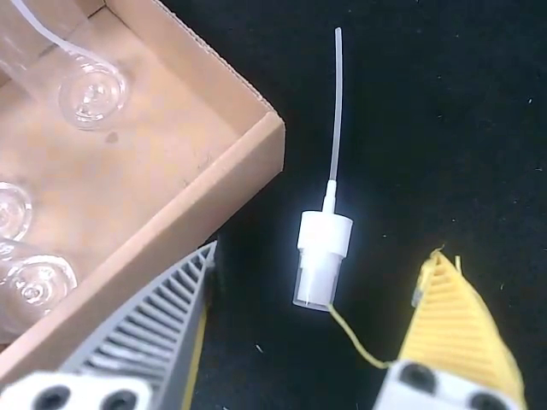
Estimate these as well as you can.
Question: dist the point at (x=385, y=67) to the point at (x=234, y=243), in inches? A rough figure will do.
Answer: 5 inches

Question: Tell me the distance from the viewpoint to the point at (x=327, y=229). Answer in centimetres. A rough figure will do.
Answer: 18 centimetres

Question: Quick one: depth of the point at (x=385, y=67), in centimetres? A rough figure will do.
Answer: 23 centimetres

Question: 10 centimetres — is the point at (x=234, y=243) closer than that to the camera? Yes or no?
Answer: No

